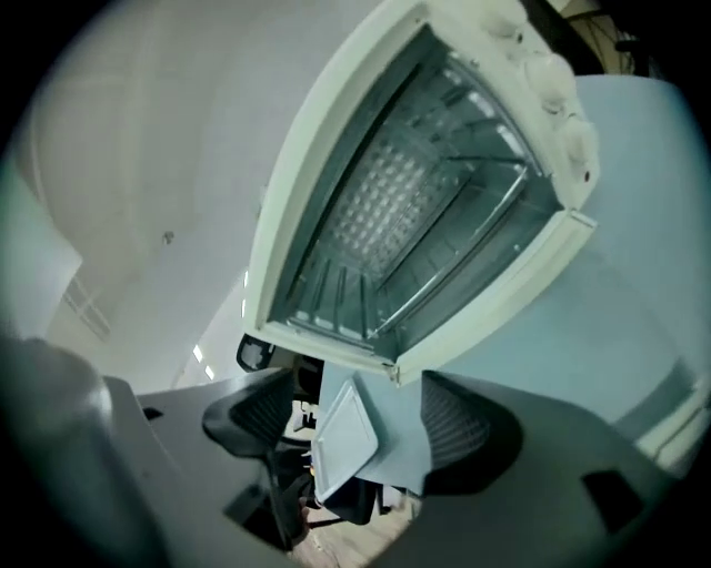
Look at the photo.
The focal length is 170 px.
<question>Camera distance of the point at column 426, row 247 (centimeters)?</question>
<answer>32.2 cm</answer>
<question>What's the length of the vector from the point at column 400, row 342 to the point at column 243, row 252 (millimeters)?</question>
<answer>3812 mm</answer>
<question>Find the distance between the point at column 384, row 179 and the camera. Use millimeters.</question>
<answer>294 mm</answer>
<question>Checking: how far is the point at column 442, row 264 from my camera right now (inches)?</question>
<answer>10.7 in</answer>
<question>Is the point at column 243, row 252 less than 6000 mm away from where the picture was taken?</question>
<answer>Yes</answer>
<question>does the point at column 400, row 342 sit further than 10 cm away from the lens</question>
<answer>Yes</answer>
